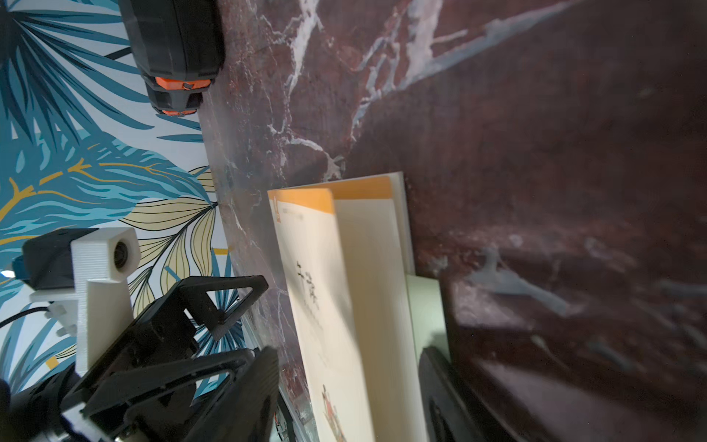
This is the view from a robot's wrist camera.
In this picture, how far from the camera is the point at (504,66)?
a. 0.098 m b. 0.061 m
b

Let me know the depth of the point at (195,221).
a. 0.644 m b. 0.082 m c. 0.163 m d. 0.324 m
a

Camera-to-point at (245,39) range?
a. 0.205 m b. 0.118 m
a

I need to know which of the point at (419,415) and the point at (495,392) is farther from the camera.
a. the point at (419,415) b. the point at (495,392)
a

